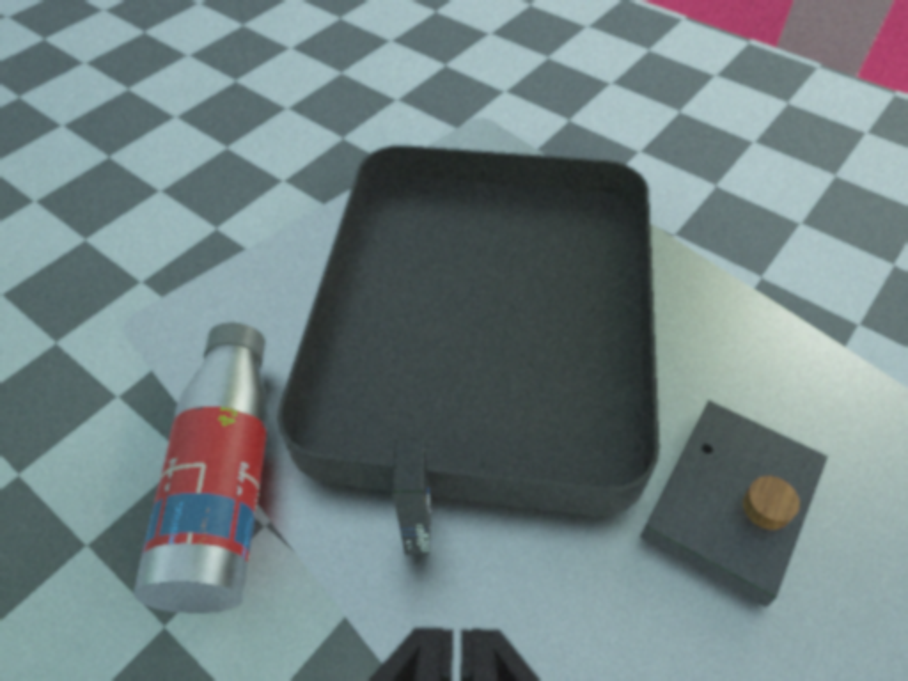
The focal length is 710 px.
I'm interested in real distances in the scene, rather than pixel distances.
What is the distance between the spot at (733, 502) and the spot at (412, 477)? Roughly 0.155 m.
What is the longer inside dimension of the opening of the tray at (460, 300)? Roughly 0.226 m.
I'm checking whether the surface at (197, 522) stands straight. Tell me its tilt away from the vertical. Roughly 75 deg.
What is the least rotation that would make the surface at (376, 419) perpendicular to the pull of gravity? Roughly 0 deg.
